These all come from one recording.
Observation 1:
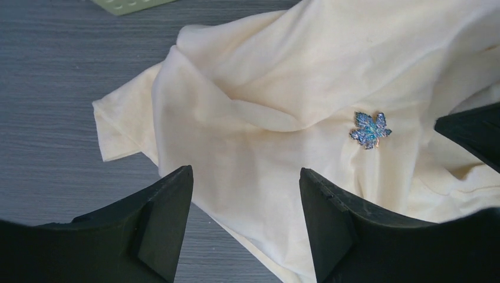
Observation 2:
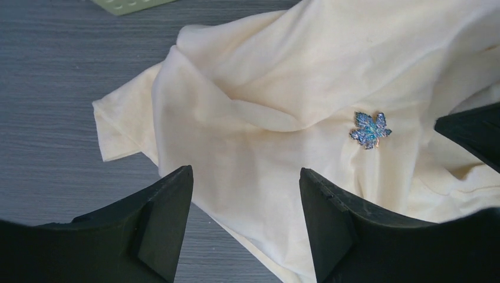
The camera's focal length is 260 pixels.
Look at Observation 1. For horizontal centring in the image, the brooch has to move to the left.
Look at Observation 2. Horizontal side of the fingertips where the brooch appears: right
